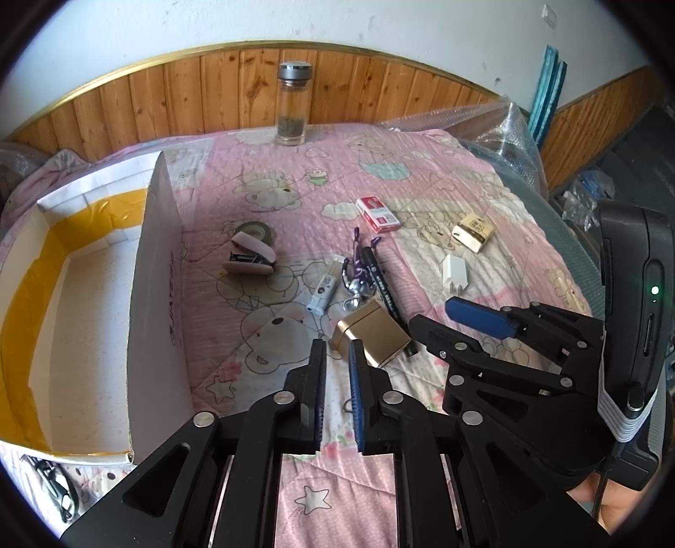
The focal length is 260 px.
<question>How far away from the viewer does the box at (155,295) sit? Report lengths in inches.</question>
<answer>6.4 inches</answer>
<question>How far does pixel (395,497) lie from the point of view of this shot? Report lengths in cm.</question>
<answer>16.3 centimeters</answer>
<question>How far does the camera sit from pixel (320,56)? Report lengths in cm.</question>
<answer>44.6 centimeters</answer>
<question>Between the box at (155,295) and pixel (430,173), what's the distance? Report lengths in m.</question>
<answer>0.546 meters</answer>
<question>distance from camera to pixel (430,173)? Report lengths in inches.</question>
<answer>20.0 inches</answer>
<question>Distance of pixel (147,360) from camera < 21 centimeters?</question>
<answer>Yes</answer>
